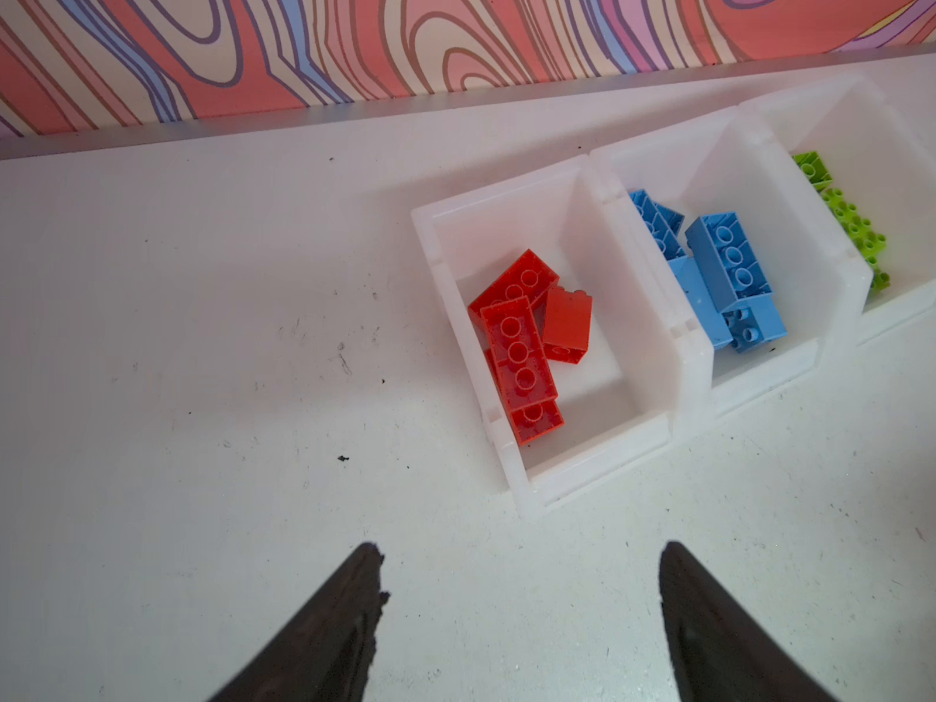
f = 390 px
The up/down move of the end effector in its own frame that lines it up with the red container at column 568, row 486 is 0.089 m down.
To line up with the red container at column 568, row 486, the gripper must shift right.
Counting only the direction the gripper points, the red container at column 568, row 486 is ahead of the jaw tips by 0.113 m.
